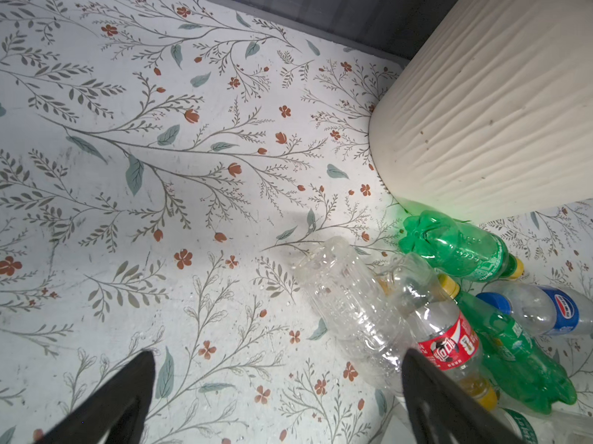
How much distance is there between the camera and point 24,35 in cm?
22.6

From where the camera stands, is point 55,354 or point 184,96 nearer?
point 55,354

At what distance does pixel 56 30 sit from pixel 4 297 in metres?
0.25

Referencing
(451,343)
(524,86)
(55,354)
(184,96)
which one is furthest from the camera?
(184,96)

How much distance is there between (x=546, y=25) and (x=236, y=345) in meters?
0.32

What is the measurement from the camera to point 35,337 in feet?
0.56

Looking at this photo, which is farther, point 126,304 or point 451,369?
point 451,369

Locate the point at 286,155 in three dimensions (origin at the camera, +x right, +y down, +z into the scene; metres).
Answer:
(-0.014, -0.076, 0.304)

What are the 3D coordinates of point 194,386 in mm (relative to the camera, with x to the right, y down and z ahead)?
(-86, 129, 203)

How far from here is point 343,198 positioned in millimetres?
319

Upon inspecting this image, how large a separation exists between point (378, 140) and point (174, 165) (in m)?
0.26

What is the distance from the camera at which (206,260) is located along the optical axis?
0.23m

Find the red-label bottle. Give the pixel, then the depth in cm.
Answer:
[448,345], 24.4 cm

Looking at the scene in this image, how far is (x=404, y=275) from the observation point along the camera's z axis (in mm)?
254

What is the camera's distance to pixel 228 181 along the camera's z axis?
10.47 inches

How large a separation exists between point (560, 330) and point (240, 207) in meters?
0.40

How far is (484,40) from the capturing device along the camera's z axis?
0.22 meters

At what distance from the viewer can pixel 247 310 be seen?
9.30 inches
